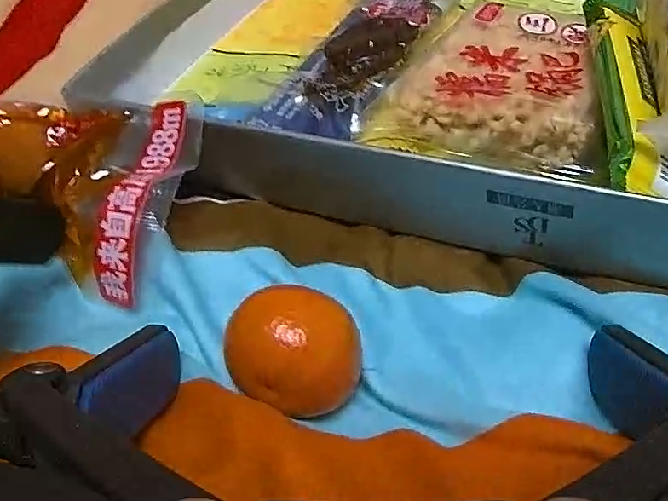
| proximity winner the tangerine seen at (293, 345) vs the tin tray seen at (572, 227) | The tangerine |
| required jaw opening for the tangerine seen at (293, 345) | 0.03 m |
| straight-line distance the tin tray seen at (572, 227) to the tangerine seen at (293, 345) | 0.08 m |
